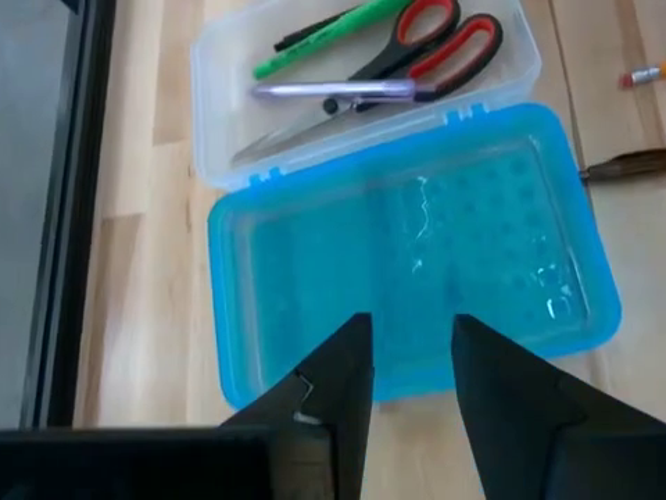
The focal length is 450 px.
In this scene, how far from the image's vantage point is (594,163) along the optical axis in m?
0.258

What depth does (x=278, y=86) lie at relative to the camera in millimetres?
337

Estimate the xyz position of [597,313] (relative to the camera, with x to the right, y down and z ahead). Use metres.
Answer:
(0.141, 0.034, 0.227)

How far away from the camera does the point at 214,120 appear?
0.359 meters

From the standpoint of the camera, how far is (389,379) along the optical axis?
0.269 m

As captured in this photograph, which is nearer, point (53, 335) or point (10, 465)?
point (10, 465)

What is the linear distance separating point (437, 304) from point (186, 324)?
0.615 ft

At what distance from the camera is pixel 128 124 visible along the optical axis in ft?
1.355

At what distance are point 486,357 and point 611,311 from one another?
7.18 inches

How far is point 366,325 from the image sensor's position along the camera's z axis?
9.9cm

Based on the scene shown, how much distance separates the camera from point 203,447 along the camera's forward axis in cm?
3.6

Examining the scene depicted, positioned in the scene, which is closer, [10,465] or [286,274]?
[10,465]

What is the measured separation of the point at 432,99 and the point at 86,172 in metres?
0.294

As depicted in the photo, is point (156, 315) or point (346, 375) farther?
point (156, 315)

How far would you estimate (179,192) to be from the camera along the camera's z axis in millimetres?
375

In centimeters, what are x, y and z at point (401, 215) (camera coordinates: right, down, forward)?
(4.5, -2.2, 29.3)

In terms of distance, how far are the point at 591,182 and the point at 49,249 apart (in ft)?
1.336

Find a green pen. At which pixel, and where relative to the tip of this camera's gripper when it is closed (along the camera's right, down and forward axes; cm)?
(333, 28), offset (-1.9, -17.8, 21.3)
